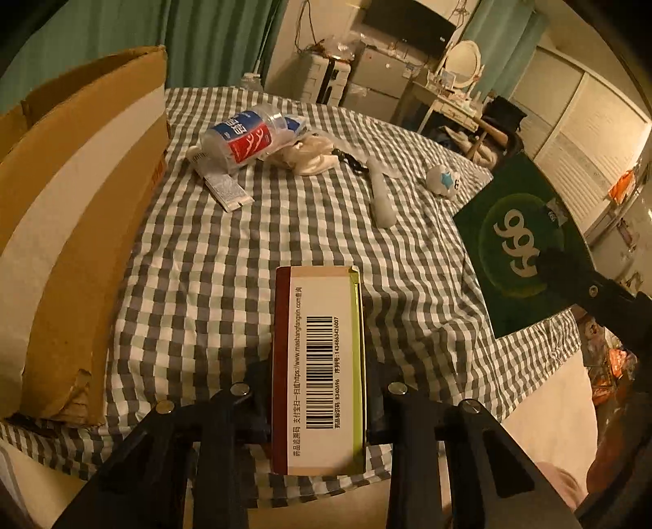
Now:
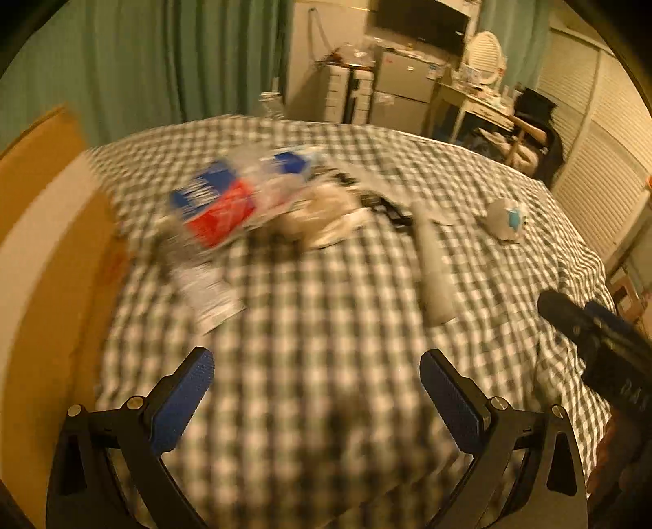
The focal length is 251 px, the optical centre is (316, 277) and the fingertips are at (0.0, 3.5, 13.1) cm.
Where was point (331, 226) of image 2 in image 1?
[314, 161]
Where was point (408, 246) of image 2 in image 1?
[364, 184]
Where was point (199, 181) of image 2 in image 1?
[233, 121]
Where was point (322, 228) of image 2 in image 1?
[309, 160]
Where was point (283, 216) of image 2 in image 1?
[285, 149]
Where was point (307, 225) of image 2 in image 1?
[299, 156]
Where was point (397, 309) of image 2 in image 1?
[356, 213]
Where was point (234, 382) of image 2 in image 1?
[250, 239]
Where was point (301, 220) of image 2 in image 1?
[297, 151]
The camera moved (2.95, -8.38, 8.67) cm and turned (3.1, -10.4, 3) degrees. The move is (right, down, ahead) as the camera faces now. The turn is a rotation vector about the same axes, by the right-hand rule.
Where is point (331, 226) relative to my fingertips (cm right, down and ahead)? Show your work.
Same point in image 1: (314, 161)
Lens distortion: too large to triangulate
Depth ≈ 19.0 cm
Right of the camera = (x − centre x) × depth ÷ focal length = (331 − 316) × 19.0 ÷ 251 = 1.1 cm
Down from the camera = (y − centre y) × depth ÷ focal length = (226 − 277) × 19.0 ÷ 251 = -3.9 cm
Offset = (right, down, depth) − fingertips = (1.1, -3.9, 19.0) − (0.0, 3.5, 13.1) = (1.1, -7.4, 5.9) cm
Would closing now pinch that exact spot? no
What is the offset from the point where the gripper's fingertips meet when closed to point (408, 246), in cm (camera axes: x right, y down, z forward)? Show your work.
Same point in image 1: (364, 184)
Lens distortion: too large to triangulate
Depth ≈ 21.1 cm
Right of the camera ≈ 8.3 cm
Down from the camera ≈ -2.7 cm
Offset = (right, down, depth) − fingertips = (8.3, -2.7, 21.1) − (0.0, 3.5, 13.1) = (8.3, -6.2, 8.0) cm
Would closing now pinch that exact spot? no
